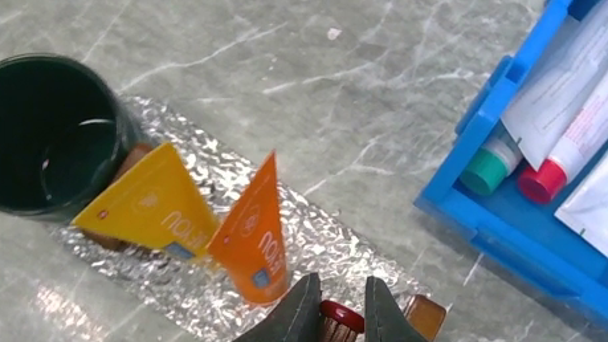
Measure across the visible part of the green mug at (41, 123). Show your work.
Real size: about 9.1 cm
Opposite edges: (33, 54), (54, 221)
Size in pixels = sqrt((54 - 33)^2 + (221 - 54)^2) = 168 px
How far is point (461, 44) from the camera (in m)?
0.390
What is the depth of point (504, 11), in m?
0.397
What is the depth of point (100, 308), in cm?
34.3
